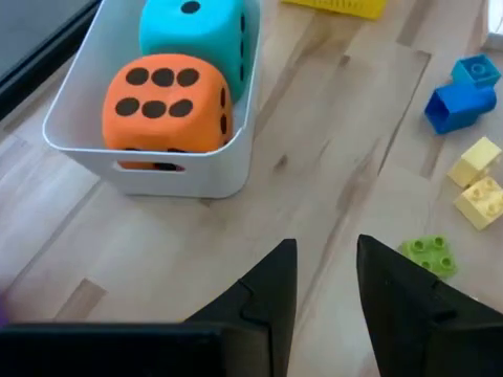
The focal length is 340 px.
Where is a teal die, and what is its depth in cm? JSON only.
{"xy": [192, 27], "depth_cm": 27.0}
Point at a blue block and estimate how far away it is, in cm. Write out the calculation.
Position in the image: (459, 103)
Opposite edges: (454, 84), (467, 126)
Apparent span = √((467 - 454)² + (126 - 84)²) = 44 px
Actual span ≈ 4.1 cm
Distance = focal length · actual span / apparent span = 340 · 4.1 / 44 = 31.7 cm
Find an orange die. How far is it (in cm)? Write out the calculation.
Position in the image: (169, 105)
Opposite edges: (104, 103), (231, 103)
Apparent span = 231 - 104 = 127 px
Actual span ≈ 9.3 cm
Distance = focal length · actual span / apparent span = 340 · 9.3 / 127 = 24.9 cm
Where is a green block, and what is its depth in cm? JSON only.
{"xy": [424, 250], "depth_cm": 25.4}
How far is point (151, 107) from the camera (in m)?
0.236
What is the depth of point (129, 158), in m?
0.232
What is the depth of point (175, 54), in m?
0.260
